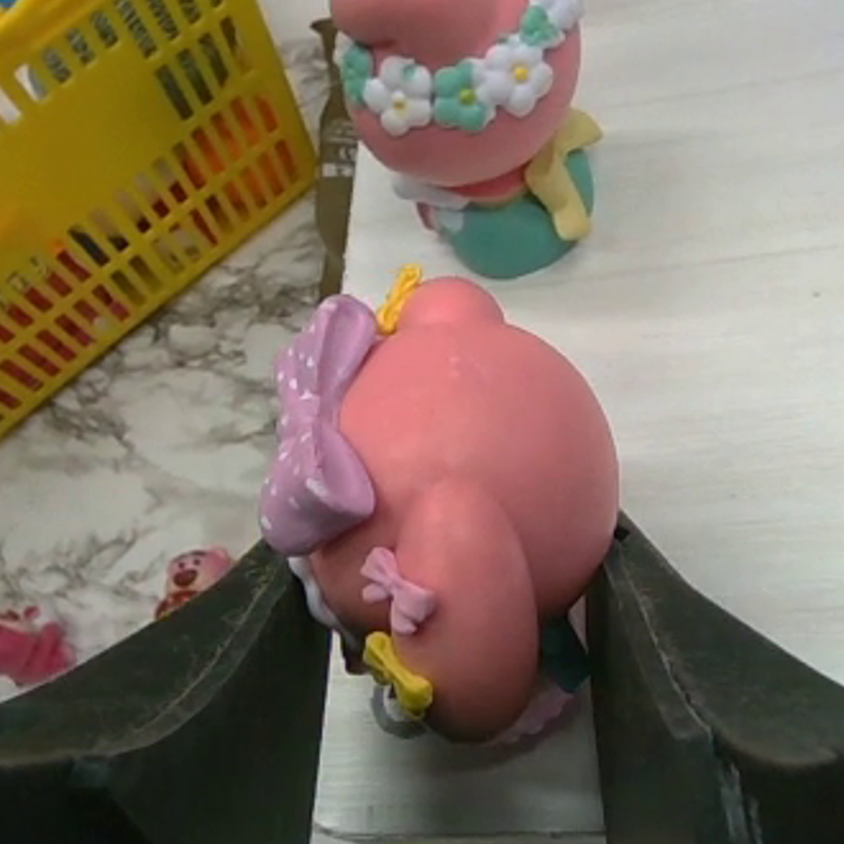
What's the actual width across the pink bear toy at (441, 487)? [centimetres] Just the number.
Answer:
4
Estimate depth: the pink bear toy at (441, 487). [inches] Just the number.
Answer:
4
